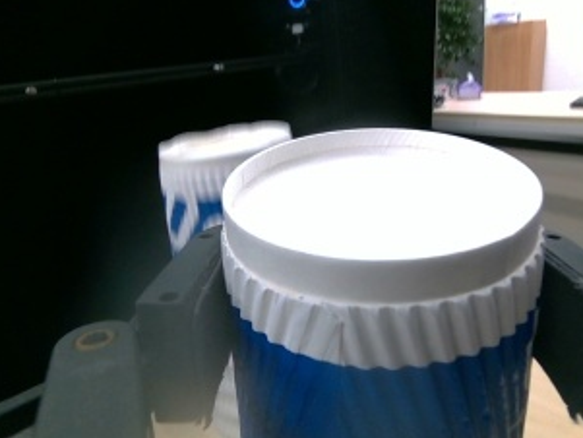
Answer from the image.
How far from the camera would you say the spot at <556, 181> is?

It's 150.3 cm away.

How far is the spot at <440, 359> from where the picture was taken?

Depth: 5.9 cm.

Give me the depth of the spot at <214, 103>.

Roughly 153.4 cm.

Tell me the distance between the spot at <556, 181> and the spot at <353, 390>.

That's roughly 176.4 cm.

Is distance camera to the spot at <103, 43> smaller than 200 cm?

Yes

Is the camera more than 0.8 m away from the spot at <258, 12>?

Yes

